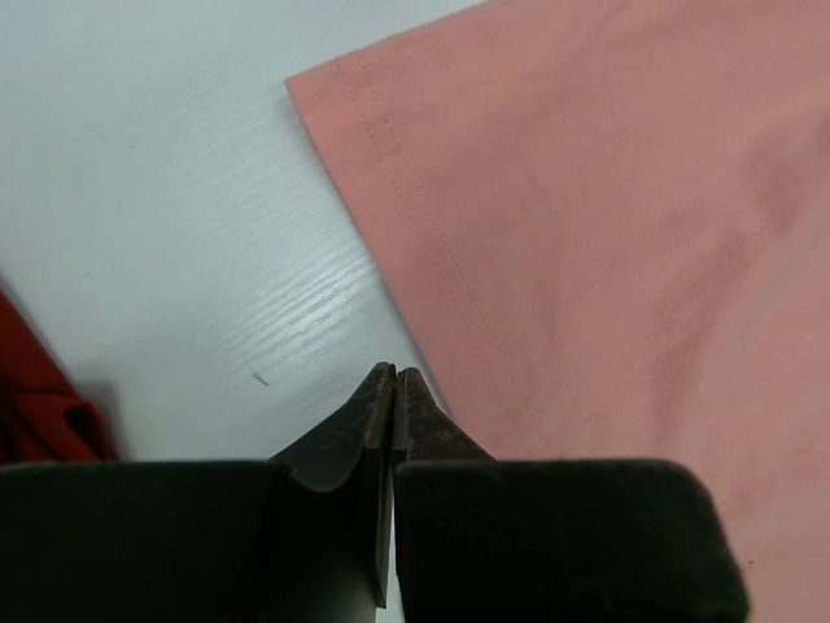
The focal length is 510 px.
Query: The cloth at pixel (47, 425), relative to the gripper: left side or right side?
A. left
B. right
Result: A. left
